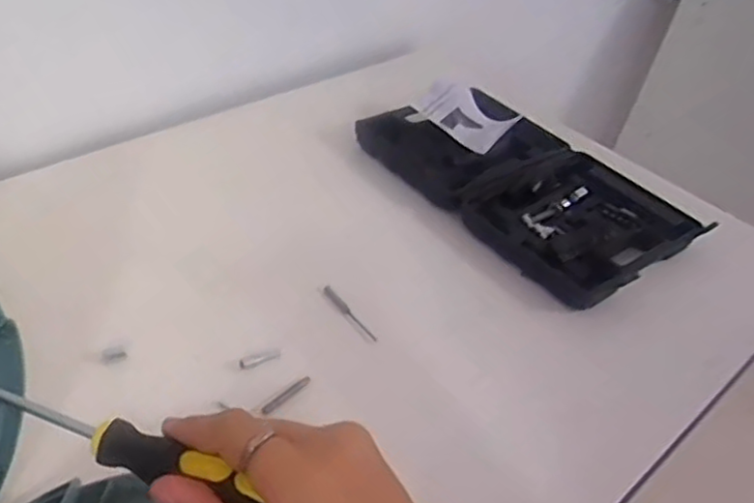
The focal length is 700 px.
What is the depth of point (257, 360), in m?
0.571
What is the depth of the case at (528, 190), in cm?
77.0
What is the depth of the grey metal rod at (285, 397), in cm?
54.7
